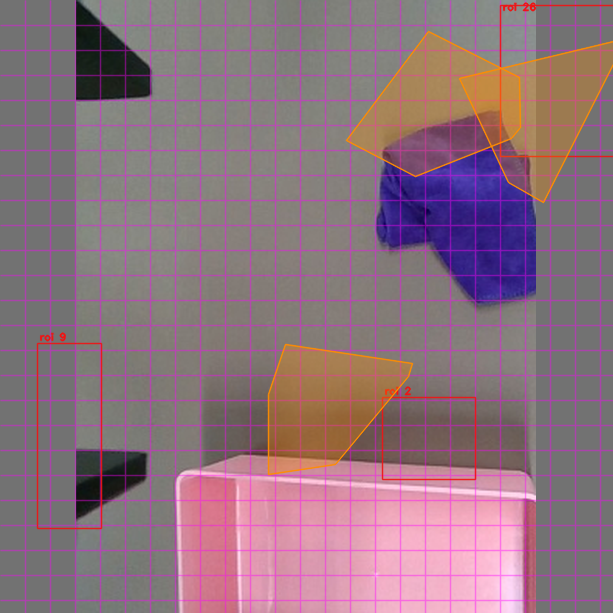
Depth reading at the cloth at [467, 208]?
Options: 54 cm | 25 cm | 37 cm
54 cm
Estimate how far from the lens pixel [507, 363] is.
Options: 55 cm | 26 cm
55 cm
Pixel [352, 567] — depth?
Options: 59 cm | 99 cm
59 cm
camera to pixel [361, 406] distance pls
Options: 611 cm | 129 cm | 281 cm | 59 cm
59 cm
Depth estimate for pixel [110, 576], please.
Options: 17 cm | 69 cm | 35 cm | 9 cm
69 cm
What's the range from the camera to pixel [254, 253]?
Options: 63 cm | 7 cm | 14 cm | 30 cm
63 cm
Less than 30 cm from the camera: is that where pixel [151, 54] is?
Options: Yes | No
No
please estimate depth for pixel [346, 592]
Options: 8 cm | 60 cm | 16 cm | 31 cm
60 cm
